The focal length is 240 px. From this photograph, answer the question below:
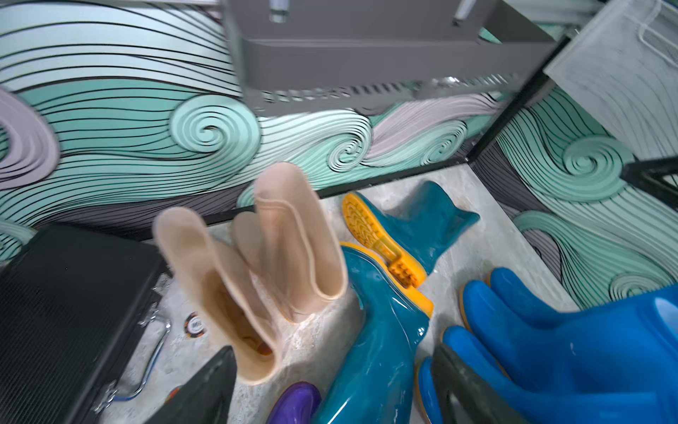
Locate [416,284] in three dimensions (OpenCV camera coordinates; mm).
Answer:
(168, 131, 490)

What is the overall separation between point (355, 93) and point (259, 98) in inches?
3.98

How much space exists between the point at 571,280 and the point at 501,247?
0.225 metres

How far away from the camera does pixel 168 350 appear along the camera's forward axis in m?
0.393

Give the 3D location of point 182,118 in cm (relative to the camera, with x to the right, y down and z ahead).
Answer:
(-23.2, -14.0, 36.1)

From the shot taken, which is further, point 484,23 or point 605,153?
point 605,153

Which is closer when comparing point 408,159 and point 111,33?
point 111,33

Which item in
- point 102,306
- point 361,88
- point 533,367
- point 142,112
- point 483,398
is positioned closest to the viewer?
point 483,398

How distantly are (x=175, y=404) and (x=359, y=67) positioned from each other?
246 mm

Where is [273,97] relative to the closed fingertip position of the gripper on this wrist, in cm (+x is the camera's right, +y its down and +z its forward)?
(-6.0, -15.9, 13.8)

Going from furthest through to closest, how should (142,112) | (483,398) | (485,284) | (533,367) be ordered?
1. (485,284)
2. (533,367)
3. (142,112)
4. (483,398)

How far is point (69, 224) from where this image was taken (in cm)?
42.4

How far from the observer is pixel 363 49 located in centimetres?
21.0

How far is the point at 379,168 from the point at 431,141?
0.536 feet

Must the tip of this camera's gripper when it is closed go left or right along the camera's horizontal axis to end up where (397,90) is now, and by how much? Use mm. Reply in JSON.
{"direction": "right", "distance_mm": 72}

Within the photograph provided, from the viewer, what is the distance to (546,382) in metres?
0.377

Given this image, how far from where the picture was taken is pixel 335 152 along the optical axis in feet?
1.831

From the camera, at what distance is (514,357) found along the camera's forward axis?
0.425 metres

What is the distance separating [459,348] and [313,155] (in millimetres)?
466

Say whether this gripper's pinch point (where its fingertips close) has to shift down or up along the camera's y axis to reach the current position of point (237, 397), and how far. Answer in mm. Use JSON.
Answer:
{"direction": "down", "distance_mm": 220}

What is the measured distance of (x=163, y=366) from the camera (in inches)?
15.01

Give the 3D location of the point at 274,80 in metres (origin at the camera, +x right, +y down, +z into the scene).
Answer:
(-0.051, -0.108, 0.201)

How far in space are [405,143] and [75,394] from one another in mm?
740

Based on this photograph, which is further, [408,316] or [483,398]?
[408,316]

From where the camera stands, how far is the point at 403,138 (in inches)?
24.21

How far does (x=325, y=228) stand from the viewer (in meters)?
0.251

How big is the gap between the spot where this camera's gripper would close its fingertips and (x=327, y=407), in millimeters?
314
